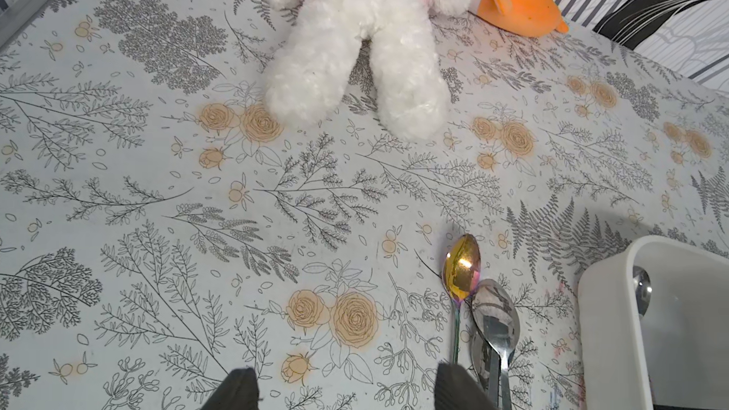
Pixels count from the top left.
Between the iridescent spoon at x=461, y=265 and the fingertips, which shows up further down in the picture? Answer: In the picture, the fingertips appear further down.
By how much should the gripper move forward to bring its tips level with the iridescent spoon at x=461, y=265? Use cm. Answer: Moving straight along its axis, the tool tip reaches the level of the iridescent spoon at x=461, y=265 after 17.1 cm.
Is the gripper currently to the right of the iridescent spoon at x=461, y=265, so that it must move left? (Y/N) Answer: N
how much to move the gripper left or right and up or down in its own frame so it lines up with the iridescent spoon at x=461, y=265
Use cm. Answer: To line the gripper up with the iridescent spoon at x=461, y=265 in its own frame, it should move 10.1 cm to the right and 10.4 cm down.
